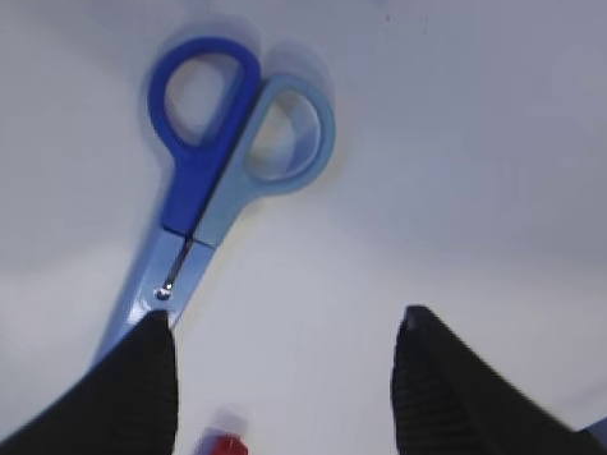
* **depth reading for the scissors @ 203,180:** 17.6 cm
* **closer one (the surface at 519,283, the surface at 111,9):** The surface at 111,9
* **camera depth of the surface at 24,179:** 17.4 cm
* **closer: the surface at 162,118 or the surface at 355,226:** The surface at 162,118
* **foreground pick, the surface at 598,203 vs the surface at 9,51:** The surface at 9,51
